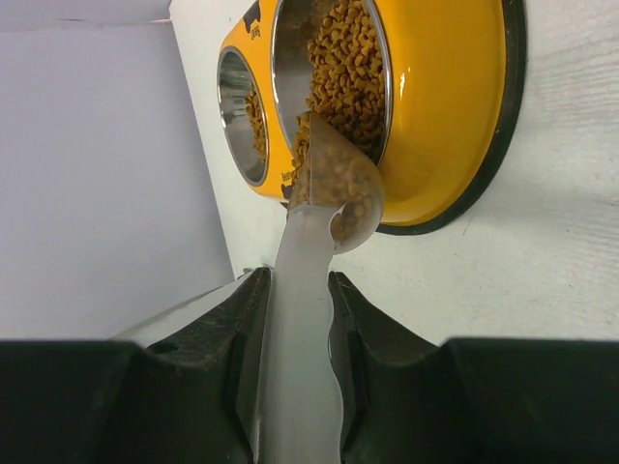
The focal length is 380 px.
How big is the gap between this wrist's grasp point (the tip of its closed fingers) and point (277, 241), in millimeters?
378

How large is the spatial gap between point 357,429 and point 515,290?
0.546 ft

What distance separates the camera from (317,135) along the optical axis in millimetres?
186

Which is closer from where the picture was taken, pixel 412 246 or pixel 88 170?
pixel 412 246

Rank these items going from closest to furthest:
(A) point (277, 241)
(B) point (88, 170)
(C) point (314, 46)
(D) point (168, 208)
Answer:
1. (C) point (314, 46)
2. (A) point (277, 241)
3. (B) point (88, 170)
4. (D) point (168, 208)

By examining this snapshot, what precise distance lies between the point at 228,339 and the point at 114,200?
793 millimetres

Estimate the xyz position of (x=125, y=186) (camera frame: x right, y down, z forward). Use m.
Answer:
(-0.374, -0.092, 0.778)

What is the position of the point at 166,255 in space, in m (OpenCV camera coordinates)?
(-0.308, 0.055, 0.833)

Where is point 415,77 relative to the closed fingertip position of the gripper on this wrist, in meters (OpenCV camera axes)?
(0.053, -0.089, 0.026)

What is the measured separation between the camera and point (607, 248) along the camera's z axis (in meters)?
0.157

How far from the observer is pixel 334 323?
0.115 m

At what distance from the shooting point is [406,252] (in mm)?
278

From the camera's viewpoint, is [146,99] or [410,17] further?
[146,99]

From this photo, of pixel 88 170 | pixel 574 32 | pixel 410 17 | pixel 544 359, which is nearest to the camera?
pixel 544 359

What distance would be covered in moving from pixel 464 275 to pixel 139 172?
0.725 meters

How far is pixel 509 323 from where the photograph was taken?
21.3 cm

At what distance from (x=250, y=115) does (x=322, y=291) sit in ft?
1.155

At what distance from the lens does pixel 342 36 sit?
23.5 centimetres

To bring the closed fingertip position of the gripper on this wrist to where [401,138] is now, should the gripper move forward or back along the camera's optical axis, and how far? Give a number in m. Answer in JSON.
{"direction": "forward", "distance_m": 0.042}

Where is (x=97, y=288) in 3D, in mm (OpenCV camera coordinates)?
(-433, 119, 778)

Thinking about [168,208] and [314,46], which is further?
[168,208]

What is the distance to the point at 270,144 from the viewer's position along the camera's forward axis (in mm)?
336

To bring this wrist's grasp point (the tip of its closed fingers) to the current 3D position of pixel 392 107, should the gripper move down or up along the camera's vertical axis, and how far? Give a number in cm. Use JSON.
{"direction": "up", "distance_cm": 7.9}

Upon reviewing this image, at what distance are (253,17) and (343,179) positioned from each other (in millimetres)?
201

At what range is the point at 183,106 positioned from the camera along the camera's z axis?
80.8cm

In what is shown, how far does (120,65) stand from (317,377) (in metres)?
0.825

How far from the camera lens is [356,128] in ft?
0.753
